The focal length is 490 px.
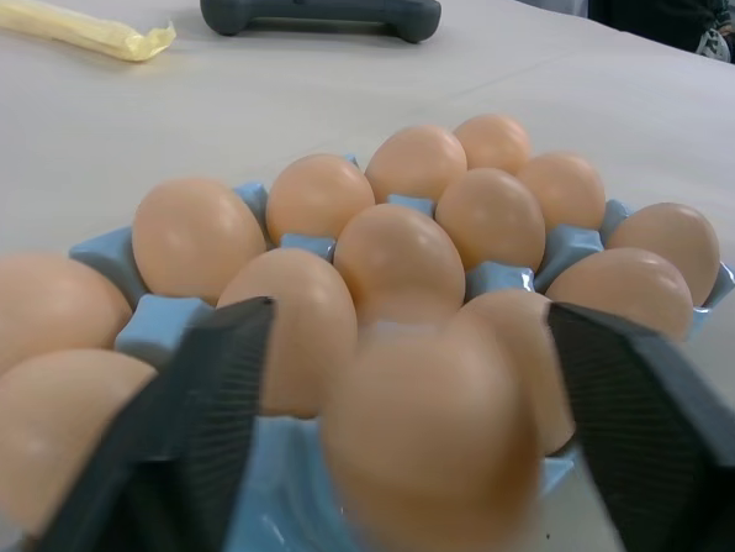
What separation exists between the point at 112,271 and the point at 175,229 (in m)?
0.024

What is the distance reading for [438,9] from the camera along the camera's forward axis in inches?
17.18

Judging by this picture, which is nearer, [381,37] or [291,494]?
[291,494]

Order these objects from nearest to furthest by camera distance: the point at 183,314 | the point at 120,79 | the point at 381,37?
1. the point at 183,314
2. the point at 120,79
3. the point at 381,37

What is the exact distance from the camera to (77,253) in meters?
0.143

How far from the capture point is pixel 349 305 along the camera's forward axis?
12.6 cm

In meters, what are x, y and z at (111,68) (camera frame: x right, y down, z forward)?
(-0.174, -0.141, 0.333)

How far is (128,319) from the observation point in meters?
0.135

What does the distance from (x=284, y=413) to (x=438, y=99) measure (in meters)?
0.297

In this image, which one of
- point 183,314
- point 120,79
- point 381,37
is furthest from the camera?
point 381,37

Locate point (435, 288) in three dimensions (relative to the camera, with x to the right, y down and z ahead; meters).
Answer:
(0.019, 0.004, 0.136)

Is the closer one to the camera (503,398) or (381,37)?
(503,398)

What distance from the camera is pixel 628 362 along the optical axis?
7.3cm

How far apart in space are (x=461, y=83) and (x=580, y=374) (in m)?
0.345

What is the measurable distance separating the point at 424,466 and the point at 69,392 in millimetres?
70

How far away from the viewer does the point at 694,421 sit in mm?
61

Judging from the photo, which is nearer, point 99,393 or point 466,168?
point 99,393

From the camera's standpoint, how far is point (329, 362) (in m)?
0.117

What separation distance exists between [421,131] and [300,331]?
10.8 centimetres

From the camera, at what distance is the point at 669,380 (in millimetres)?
67

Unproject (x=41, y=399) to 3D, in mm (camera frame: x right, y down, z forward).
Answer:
(-63, 24, 94)

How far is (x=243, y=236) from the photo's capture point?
0.146 meters

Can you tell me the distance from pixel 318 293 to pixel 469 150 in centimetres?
11.4
